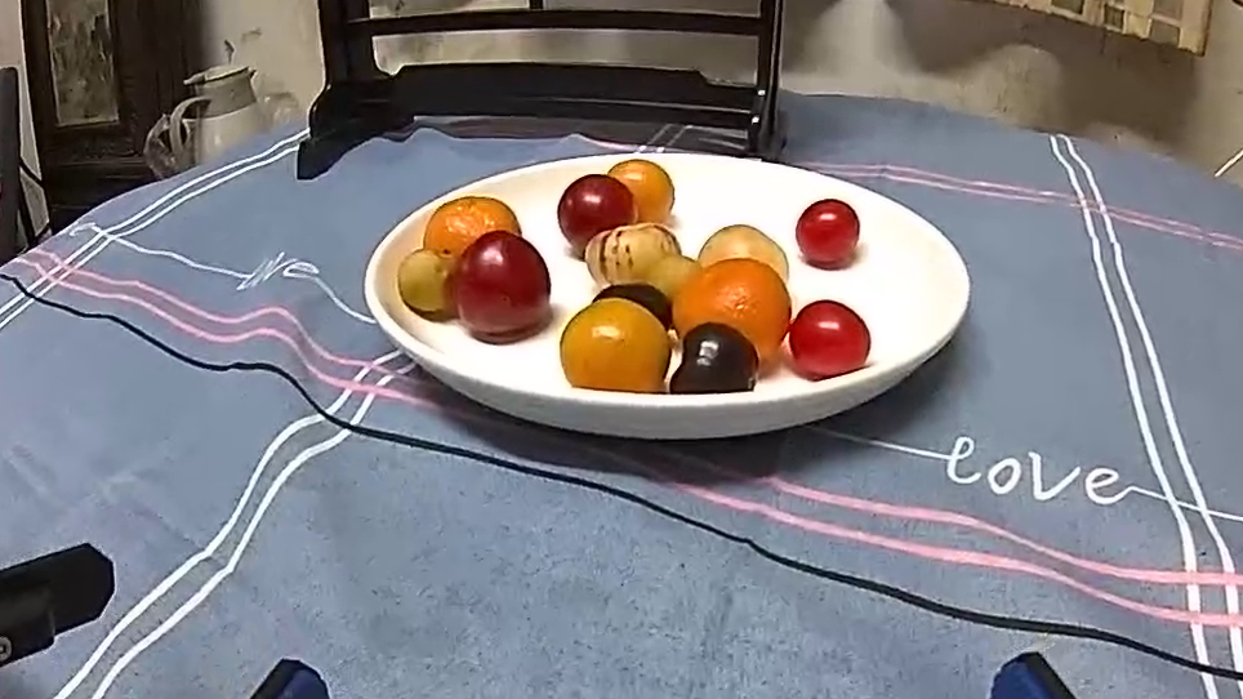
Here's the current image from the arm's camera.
Depth comparison between the white plate and the small red tomato at (829,338): which is farther? -> It's the white plate.
How wide do my fingers need to spread to hold the red fruit at (499,280)? -> Maybe 3.8 centimeters.
